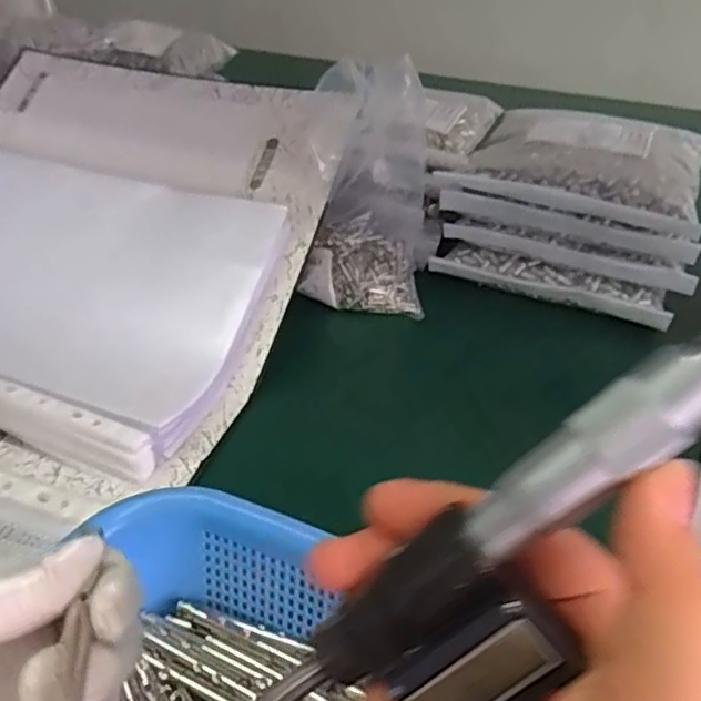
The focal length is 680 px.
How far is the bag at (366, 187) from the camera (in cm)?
57.7
